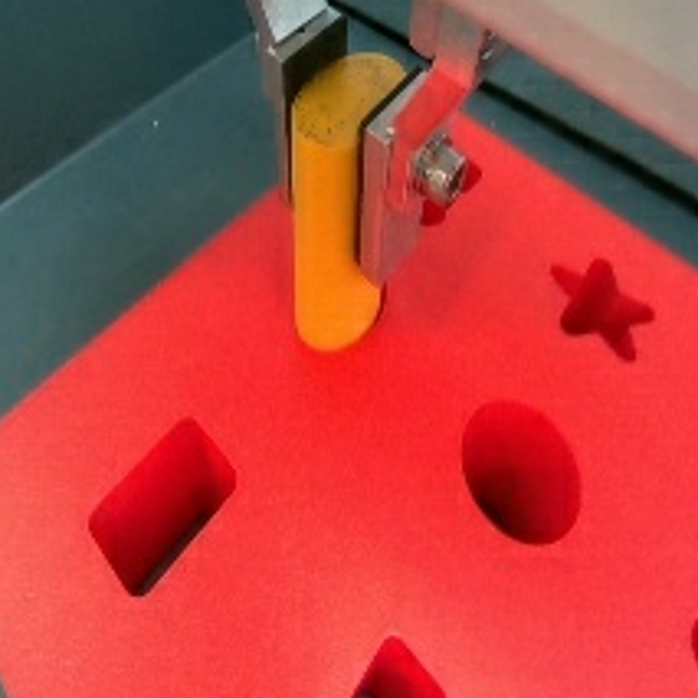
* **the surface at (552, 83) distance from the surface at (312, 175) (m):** 0.26
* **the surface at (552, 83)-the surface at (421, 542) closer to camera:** surface at (421, 542)
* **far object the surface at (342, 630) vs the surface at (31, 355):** surface at (31, 355)
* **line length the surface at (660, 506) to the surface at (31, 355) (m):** 0.23
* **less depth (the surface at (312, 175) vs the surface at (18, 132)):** surface at (312, 175)
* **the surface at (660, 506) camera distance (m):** 0.15
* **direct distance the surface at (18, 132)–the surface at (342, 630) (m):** 0.24
